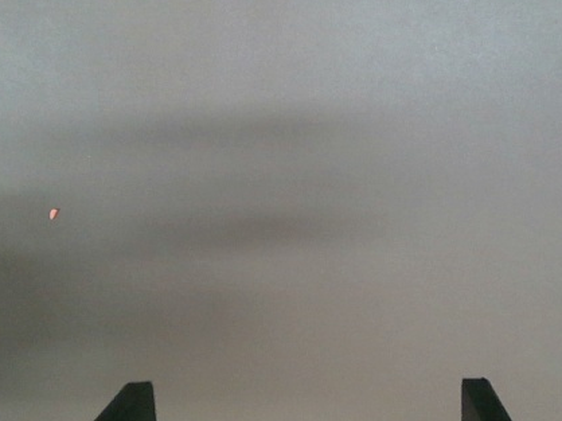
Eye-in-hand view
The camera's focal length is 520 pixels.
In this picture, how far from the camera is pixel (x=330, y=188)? Around 53.5 centimetres.
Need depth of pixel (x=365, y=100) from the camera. Around 50.7 centimetres.
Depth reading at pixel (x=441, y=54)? Around 48.4 centimetres.
